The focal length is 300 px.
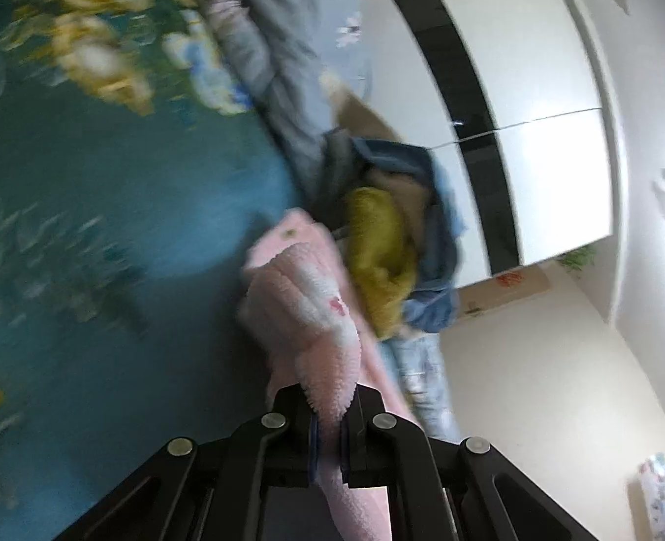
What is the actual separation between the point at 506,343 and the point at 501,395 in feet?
1.988

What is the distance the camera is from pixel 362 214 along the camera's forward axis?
41.8 cm

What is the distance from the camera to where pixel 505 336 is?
2.756m

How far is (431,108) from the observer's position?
1509 mm

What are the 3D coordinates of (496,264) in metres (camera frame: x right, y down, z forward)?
(1.204, -0.053, 1.998)

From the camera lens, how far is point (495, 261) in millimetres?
1984

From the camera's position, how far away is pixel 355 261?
406mm

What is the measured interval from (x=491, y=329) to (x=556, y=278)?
1.138 metres

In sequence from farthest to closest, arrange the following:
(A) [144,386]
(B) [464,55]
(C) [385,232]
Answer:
(B) [464,55]
(C) [385,232]
(A) [144,386]

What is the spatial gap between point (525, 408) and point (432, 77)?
2662 mm

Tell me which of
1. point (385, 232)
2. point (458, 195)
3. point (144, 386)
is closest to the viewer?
point (144, 386)

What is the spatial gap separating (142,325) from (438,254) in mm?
425

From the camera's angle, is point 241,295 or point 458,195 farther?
point 458,195

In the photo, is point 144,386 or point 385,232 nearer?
point 144,386

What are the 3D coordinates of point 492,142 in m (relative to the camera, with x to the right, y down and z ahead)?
(0.984, -0.790, 1.551)

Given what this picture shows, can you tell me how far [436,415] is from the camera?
2.706 feet

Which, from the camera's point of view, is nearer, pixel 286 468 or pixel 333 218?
pixel 286 468

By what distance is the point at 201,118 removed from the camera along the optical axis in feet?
0.885

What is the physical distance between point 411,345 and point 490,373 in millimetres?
2365

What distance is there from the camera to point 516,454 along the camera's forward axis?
71.47 inches

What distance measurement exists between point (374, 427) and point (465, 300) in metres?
3.614

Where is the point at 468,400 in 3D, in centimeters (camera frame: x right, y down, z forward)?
(127.2, 118.9, 243.1)

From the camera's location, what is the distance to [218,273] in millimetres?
232
